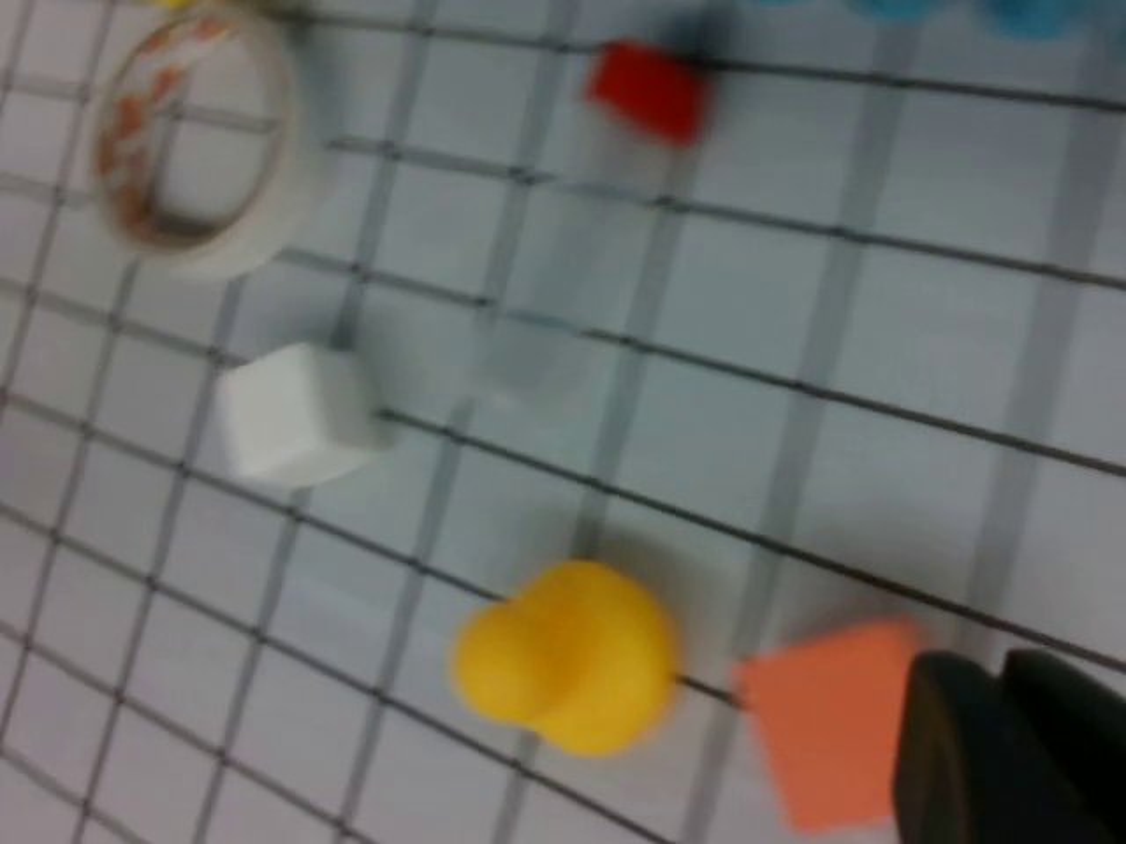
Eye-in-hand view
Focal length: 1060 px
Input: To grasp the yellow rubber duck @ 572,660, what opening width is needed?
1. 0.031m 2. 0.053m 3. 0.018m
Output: 2
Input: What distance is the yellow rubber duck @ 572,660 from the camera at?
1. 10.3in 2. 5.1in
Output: 1
